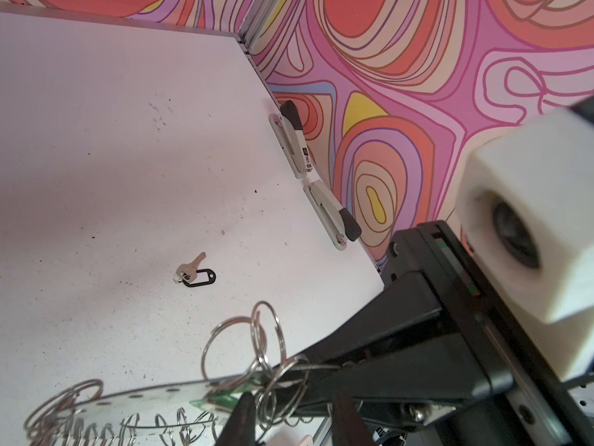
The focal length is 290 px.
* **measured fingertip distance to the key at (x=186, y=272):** 351 millimeters
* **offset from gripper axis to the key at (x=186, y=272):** left: 148 millimeters and down: 130 millimeters
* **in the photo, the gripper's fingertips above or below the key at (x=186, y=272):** below
